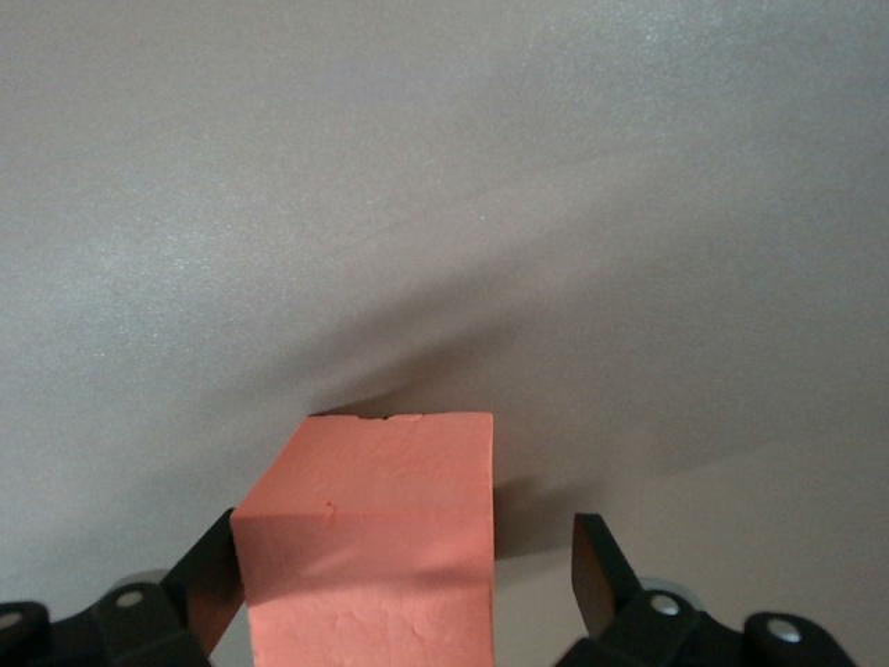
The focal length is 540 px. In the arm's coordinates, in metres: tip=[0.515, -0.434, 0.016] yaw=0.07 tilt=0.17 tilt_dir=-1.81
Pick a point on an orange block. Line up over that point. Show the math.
Orange block: at (366, 528)
Spot straight below the gripper: (415, 543)
Gap right in the picture: about -0.007 m
Gap up in the picture: about 0.029 m
Picture right, in the arm's axes = (cos(yaw), sin(yaw)) = (cos(0.07), sin(0.07)) = (0.998, 0.070)
Picture up, in the arm's axes = (-sin(yaw), cos(yaw)) = (-0.070, 0.998)
Move = gap right * picture right + gap up * picture up = -0.007 * (0.998, 0.070) + 0.029 * (-0.070, 0.998) = (-0.009, 0.028) m
Target = tip + move = (0.515, -0.434) + (-0.009, 0.028) = (0.506, -0.406) m
Distance to move = sqrt((-0.009)^2 + 0.028^2) = 0.029 m
Already lined up (within 0.02 m)? 0.029 >= 0.02, so no
